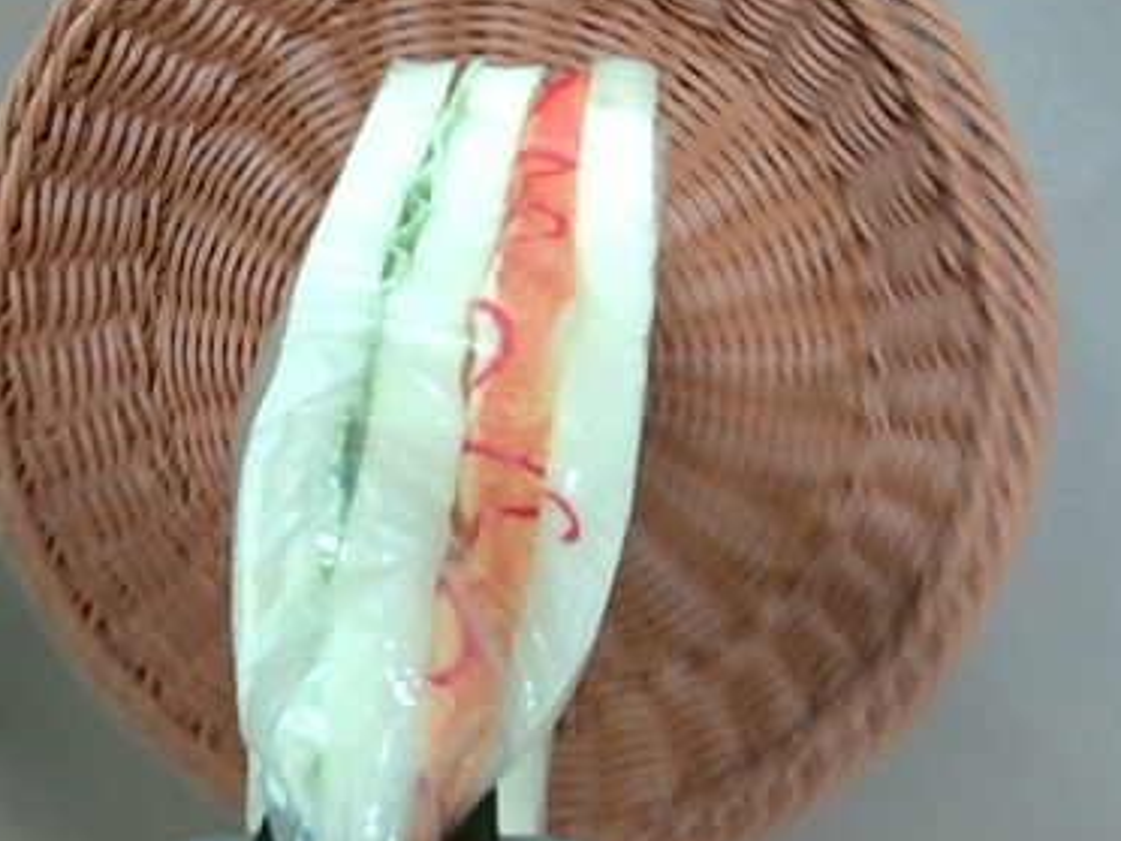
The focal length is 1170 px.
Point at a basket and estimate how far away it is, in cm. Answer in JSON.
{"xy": [809, 333], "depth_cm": 32.6}
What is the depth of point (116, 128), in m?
0.337
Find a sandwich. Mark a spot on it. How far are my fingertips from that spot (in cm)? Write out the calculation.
Where the fingertips would meet: at (400, 782), depth ~ 16.3 cm
Sandwich: at (453, 480), depth ~ 14.7 cm
Forward = object depth - fingertip depth = 14.7 - 16.3 = -1.6 cm
Right of the fingertips ~ 0.8 cm
Down from the fingertips ~ -4.3 cm
Straight-line distance = sqrt(forward**2 + right**2 + down**2) = sqrt((-1.6)**2 + 0.8**2 + (-4.3)**2) = 4.7 cm
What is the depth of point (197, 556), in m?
0.370
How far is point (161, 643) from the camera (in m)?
0.354
